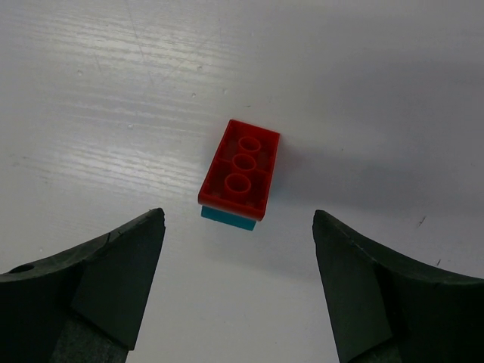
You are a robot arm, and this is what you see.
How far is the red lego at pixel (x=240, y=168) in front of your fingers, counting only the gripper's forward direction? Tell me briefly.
2.0cm along the approach axis.

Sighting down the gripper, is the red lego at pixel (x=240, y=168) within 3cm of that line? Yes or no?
Yes

